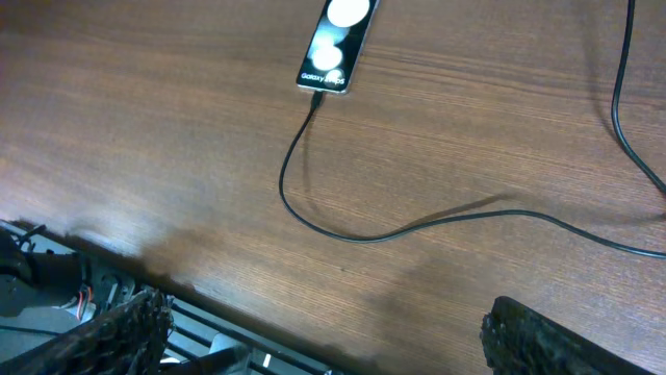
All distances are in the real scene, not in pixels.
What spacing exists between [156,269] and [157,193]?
0.336ft

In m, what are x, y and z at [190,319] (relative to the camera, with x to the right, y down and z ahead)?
(-0.160, 0.153, 0.387)

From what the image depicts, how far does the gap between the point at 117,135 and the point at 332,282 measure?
0.403 m

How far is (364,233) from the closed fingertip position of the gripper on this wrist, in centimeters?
27.4

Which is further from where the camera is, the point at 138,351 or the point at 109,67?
the point at 109,67

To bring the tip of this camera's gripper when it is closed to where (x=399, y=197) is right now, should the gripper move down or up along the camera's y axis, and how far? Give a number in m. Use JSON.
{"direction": "up", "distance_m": 0.023}

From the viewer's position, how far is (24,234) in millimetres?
470

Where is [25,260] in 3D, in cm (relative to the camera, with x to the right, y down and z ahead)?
(-31.4, 7.6, 34.5)

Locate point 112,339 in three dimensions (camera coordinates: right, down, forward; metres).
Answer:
(-0.047, 0.033, 0.072)

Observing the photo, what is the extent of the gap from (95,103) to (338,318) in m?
0.515

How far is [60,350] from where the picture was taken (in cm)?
6.1

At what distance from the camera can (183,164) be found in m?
0.461

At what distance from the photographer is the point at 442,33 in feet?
1.309

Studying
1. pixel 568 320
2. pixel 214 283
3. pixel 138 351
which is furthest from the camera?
pixel 214 283

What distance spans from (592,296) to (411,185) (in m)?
0.187

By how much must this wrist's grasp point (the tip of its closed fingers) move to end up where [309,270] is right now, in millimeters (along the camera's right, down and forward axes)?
(-22, 57, 278)

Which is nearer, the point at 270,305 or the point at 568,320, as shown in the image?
the point at 568,320

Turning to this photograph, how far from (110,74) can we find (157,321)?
0.603m

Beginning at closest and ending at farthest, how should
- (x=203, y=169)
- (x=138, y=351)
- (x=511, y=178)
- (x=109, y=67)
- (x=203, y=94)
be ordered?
(x=138, y=351) < (x=511, y=178) < (x=203, y=169) < (x=203, y=94) < (x=109, y=67)

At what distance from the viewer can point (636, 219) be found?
0.984ft

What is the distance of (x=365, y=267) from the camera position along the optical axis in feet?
1.171

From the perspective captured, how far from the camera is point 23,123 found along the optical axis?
0.585 metres

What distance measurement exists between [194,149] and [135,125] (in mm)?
122

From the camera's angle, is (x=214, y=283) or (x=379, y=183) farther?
(x=214, y=283)

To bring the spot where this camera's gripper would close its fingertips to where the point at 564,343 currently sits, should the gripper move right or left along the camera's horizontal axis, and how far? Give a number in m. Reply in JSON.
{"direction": "right", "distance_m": 0.047}

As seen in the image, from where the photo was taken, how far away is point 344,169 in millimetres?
391

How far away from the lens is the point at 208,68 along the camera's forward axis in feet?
1.619
